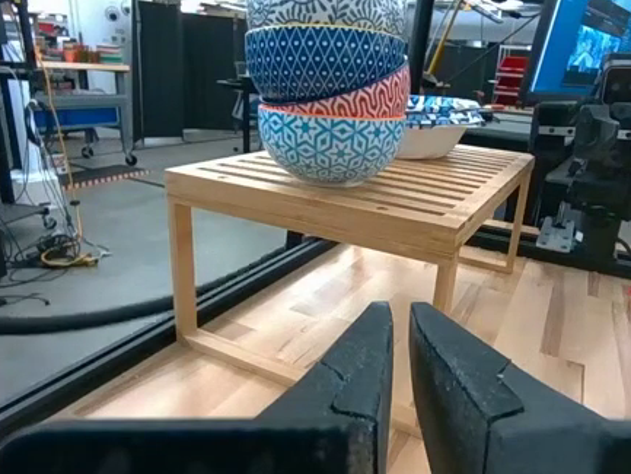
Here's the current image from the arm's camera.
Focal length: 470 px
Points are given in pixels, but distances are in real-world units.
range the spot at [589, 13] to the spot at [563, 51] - 0.3 ft
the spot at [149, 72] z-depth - 16.6 ft
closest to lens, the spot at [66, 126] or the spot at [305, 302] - the spot at [305, 302]
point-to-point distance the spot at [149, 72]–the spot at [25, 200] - 7.8 ft
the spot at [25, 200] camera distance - 10.6 ft
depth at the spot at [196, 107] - 18.4 ft
